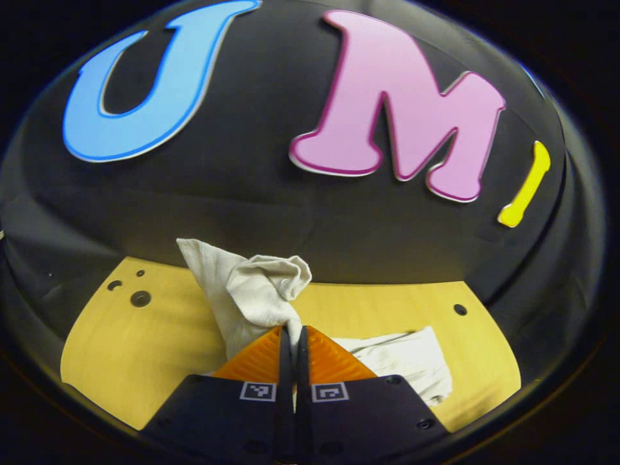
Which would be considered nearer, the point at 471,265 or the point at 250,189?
the point at 250,189

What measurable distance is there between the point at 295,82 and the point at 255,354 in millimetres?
283

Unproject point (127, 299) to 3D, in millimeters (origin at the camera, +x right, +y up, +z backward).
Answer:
(-400, -168, -299)

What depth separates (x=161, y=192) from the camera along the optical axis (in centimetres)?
24.9

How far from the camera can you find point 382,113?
0.683ft

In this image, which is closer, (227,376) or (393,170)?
(227,376)

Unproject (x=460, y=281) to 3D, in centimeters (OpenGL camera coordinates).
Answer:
(54.2, -19.4, -58.0)

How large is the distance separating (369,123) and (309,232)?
0.207 meters

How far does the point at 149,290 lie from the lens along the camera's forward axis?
34.6cm

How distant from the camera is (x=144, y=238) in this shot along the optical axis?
1.042 ft

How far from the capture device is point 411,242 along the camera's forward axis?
14.70 inches

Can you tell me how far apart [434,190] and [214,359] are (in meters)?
0.485

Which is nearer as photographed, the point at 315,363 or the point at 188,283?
the point at 315,363

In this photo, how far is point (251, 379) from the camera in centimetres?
6.3

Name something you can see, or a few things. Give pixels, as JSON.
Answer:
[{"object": "pale trousers", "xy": [252, 290]}]

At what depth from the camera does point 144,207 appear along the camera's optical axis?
262 mm

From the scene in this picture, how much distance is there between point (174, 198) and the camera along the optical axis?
26.1cm

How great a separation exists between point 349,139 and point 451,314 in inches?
21.98
